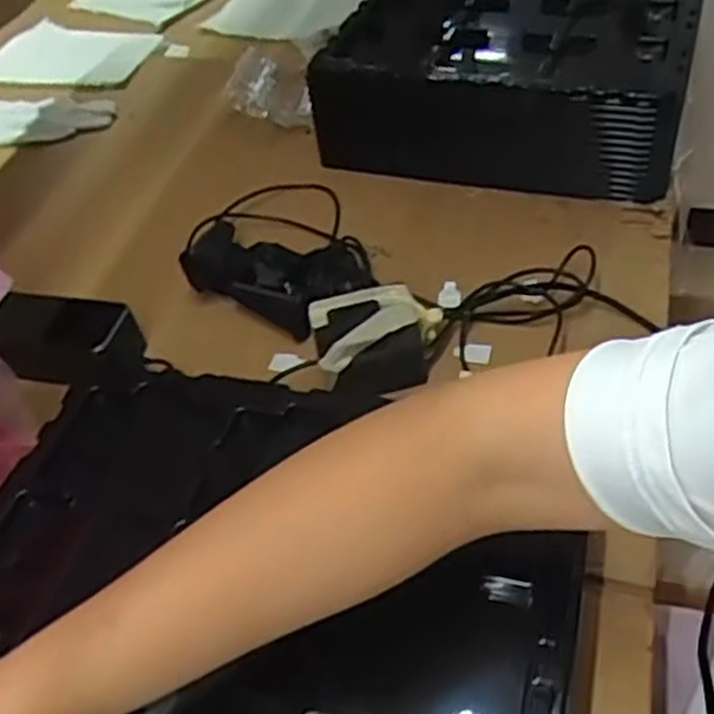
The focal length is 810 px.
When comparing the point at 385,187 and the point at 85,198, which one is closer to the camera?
the point at 385,187

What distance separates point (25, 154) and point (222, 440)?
573 mm

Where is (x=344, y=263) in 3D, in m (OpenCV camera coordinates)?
(-0.011, -0.080, 0.691)

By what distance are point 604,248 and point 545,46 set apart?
0.686 feet

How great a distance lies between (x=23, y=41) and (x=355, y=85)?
1.724 ft

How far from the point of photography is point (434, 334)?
2.077ft

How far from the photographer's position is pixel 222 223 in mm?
731

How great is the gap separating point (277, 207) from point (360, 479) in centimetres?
47.1

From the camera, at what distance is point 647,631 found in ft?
1.543

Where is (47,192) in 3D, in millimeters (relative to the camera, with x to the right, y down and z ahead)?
(-350, -187, 927)

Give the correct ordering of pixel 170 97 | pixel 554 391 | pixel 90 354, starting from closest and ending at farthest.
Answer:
pixel 554 391 → pixel 90 354 → pixel 170 97

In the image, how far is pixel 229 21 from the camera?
113.7cm

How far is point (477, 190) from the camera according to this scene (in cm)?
75.2

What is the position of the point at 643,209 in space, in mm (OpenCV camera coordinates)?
(255, -131, 699)

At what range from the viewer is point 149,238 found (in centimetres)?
96.0

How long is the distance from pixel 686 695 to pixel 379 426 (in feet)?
1.035

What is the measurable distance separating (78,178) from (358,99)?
362 millimetres

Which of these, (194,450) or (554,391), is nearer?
(554,391)

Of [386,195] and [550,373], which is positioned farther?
[386,195]

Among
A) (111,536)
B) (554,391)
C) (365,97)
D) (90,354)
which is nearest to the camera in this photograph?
(554,391)

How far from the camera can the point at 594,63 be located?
0.717 meters

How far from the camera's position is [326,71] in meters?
0.742

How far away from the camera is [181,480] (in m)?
0.497
